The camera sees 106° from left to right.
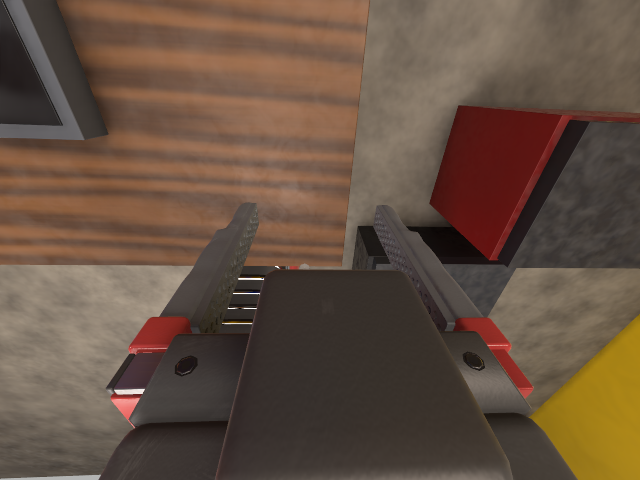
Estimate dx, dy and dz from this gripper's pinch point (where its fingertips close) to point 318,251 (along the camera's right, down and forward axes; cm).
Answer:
(-0.1, 4.2, 34.3)

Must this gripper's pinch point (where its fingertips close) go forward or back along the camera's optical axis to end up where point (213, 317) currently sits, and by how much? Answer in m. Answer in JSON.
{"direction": "back", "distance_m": 0.080}

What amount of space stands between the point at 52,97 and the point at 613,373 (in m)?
3.780

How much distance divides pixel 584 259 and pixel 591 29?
38.44 inches

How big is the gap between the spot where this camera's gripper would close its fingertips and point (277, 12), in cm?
31.6

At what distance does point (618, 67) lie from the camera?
42.43 inches

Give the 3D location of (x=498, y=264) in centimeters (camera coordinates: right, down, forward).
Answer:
(86.5, 11.9, 116.4)

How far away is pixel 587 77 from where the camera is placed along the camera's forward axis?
3.587 ft

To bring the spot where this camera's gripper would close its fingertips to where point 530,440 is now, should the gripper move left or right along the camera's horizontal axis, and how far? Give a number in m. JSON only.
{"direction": "right", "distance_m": 0.041}

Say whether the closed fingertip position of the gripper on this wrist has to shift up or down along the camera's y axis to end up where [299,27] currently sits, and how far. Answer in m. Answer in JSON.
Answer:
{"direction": "up", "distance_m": 0.265}

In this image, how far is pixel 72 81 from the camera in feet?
1.042

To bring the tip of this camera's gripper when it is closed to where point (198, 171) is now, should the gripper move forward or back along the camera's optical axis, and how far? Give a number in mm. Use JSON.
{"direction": "forward", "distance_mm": 245}

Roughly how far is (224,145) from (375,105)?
96.1 cm

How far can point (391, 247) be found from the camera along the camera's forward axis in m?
0.133

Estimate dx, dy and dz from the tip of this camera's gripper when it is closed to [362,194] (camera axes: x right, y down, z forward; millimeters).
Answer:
(241, -238, 1181)

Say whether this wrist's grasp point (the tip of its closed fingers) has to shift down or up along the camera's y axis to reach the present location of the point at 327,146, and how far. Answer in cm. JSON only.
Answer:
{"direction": "up", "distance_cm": 13.8}

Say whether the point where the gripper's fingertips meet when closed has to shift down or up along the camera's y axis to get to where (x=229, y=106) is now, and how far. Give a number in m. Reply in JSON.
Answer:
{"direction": "up", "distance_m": 0.185}

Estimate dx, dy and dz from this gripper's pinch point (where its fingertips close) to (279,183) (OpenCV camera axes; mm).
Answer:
(-70, -84, 262)

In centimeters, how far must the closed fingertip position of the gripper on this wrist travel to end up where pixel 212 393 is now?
13.0

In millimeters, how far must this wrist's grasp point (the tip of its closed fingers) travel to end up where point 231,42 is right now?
317
